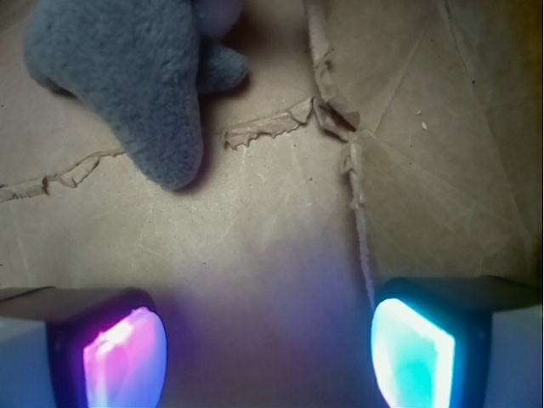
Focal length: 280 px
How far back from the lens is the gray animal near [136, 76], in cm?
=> 5.0 cm from the camera.
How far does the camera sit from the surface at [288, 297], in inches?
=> Estimated at 2.9 in.
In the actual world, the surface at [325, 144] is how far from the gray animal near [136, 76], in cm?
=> roughly 4.9 cm
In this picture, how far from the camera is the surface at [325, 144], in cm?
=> The surface at [325, 144] sits about 7.7 cm away.
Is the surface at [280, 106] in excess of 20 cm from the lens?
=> no
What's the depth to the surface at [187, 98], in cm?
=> Its depth is about 5.6 cm.
